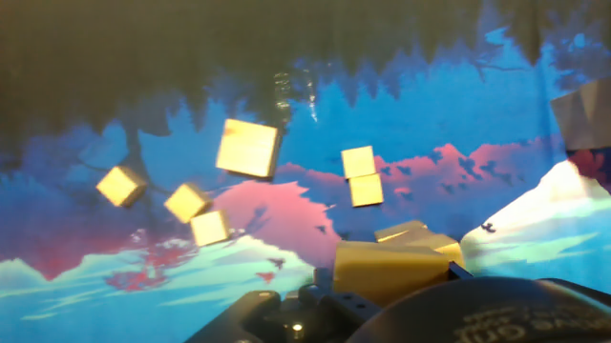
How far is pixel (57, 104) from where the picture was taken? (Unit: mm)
The estimated depth of pixel (57, 104) from the camera is 476 millimeters.
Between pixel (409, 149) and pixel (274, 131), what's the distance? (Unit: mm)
A string stretched from pixel (409, 149) to pixel (274, 131) would measure 149 millimeters.
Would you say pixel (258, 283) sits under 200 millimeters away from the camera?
No.
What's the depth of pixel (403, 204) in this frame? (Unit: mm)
The camera depth at pixel (403, 204) is 467 millimeters.
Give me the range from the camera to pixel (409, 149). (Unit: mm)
Pixel (409, 149) appears at a camera distance of 466 millimeters.
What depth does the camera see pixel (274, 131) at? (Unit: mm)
Pixel (274, 131) sits 422 millimeters from the camera.
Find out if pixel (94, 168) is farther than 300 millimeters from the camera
Yes.
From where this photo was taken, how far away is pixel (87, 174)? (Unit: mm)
Seen from the camera, pixel (87, 174) lies at a depth of 477 millimeters.
